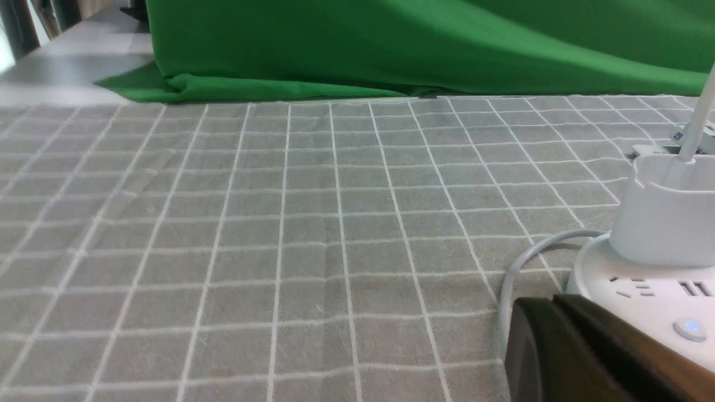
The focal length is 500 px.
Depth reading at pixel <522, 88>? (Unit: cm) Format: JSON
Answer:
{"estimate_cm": 60.8}
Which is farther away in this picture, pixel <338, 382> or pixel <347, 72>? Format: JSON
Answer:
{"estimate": "pixel <347, 72>"}
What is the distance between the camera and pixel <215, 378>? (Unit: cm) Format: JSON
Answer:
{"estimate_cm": 28.2}
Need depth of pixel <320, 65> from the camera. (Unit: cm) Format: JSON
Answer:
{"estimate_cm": 59.5}
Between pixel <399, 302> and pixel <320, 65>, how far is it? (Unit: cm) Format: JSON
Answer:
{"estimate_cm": 36.3}
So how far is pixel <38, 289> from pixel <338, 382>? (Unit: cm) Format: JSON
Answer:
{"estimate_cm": 22.2}
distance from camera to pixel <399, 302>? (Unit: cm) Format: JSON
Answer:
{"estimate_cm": 32.2}
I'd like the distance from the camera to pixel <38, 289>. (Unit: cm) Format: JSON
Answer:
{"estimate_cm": 34.6}
